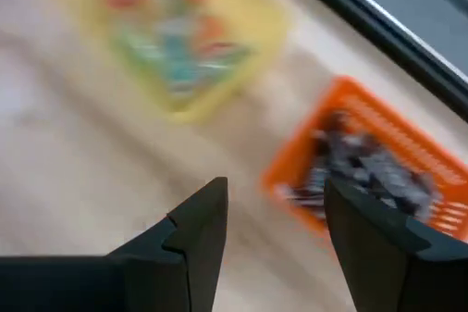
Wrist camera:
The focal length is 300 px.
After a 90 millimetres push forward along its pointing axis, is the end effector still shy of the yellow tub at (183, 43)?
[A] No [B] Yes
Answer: [B] Yes
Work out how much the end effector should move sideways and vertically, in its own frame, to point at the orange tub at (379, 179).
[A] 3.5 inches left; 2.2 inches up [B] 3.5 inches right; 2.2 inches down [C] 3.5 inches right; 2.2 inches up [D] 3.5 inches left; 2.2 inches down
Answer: [B] 3.5 inches right; 2.2 inches down
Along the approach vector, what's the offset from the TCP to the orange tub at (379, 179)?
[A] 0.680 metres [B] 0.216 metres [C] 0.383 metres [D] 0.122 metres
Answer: [D] 0.122 metres
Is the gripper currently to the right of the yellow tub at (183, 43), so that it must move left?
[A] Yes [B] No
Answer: [A] Yes
